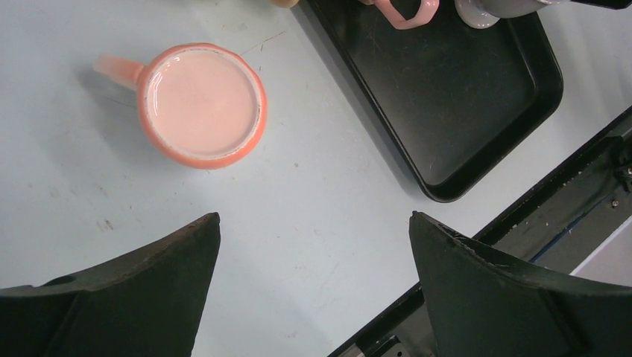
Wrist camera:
Q1. From the tips of the fingers, how far forward along the approach axis is the pink mug at (396, 18)?
[1] 13 centimeters [2] 20 centimeters [3] 45 centimeters [4] 30 centimeters
A1. 2

Q2. From the tips of the fingers, how far forward along the approach axis is the glossy orange ceramic mug at (200, 94)?
[1] 9 centimeters [2] 17 centimeters
A2. 1

Q3. From the tips of the fingers, how far forward along the approach axis is the tray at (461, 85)?
[1] 47 centimeters [2] 24 centimeters [3] 12 centimeters
A3. 2

Q4. Should the end effector go left or right so it's aligned with the pink mug at (396, 18)?
[1] right [2] left
A4. 1

Q5. State whether the tray appears left or right of the gripper.
[1] right [2] left
A5. 1

